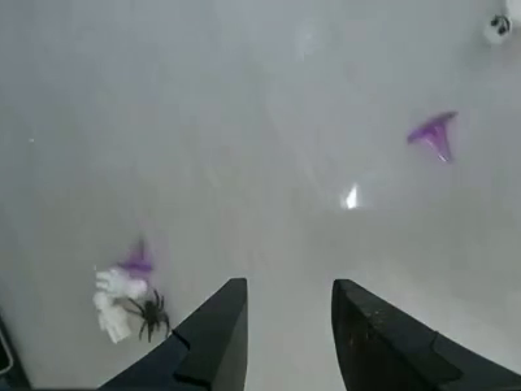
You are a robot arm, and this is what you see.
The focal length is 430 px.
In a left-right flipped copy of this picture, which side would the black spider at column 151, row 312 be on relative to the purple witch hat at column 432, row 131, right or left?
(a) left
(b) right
b

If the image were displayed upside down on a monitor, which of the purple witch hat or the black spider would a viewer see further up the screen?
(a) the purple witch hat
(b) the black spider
b

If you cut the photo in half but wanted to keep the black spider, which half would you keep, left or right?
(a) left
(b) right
a

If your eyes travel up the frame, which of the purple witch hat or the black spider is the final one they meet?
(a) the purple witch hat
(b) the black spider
a

